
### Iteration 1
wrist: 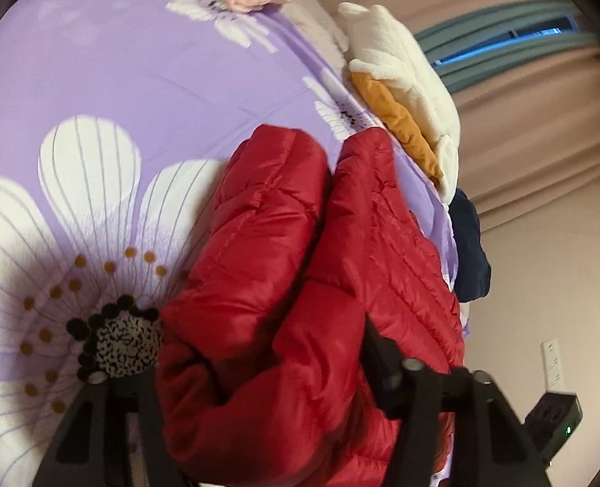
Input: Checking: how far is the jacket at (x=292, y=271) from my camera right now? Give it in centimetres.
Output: 9.8
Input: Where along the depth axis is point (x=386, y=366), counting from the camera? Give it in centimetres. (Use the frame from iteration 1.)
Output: 7.5

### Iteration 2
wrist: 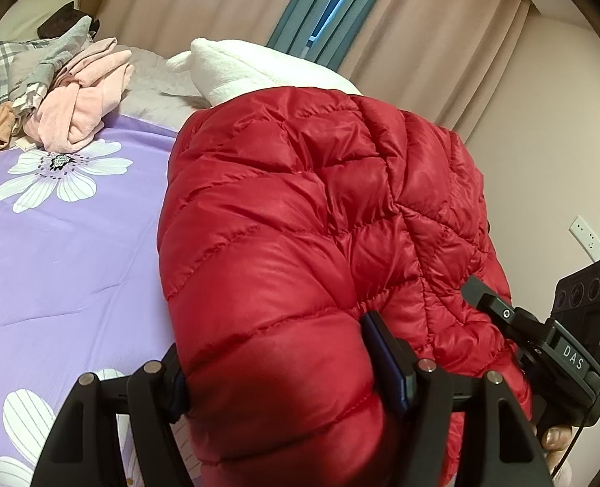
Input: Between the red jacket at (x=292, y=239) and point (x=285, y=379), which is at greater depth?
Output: red jacket at (x=292, y=239)
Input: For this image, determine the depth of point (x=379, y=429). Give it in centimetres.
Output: 6.3
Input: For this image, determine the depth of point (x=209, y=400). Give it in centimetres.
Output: 6.8
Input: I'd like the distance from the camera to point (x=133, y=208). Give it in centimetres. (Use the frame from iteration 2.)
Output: 24.3
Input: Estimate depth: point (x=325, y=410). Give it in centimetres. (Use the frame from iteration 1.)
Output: 6.6
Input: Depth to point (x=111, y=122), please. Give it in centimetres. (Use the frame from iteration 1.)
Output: 9.1
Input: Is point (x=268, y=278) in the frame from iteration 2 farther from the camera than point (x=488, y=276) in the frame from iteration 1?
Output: Nope.
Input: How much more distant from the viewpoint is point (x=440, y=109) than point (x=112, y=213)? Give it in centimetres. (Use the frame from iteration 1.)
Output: 33.6
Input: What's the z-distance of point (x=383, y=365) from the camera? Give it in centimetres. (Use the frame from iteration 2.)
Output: 7.9
